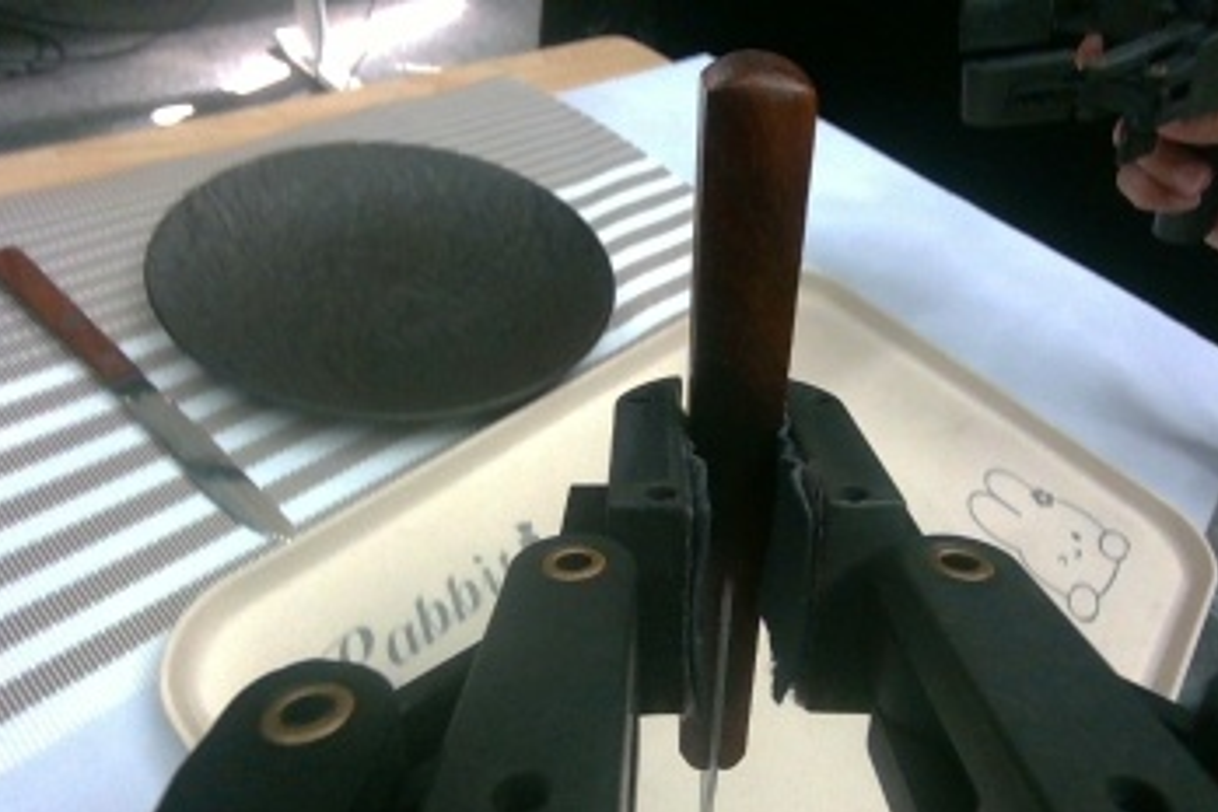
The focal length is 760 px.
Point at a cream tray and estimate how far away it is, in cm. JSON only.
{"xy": [974, 435], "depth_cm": 39.6}
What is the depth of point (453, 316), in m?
0.363
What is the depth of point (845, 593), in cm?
7.7
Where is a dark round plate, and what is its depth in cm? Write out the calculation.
Pixel: (383, 285)
Opposite edges: (145, 283), (614, 283)
Span in the image = 614 - 145 = 469 px
True span ~ 20.5 cm
Distance from the camera = focal length * true span / span in the image = 760 * 20.5 / 469 = 33.2 cm
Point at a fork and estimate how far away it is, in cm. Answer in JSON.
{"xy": [750, 229], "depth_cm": 8.1}
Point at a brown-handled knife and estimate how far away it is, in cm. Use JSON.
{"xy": [124, 372], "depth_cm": 30.2}
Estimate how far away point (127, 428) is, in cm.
29.2
